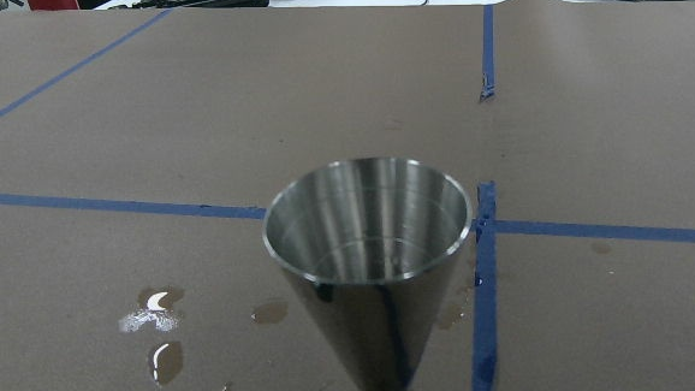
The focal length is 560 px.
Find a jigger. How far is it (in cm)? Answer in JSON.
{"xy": [364, 235], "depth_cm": 15.2}
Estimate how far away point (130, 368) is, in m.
0.235
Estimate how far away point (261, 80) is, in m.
0.498
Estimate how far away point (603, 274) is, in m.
0.265
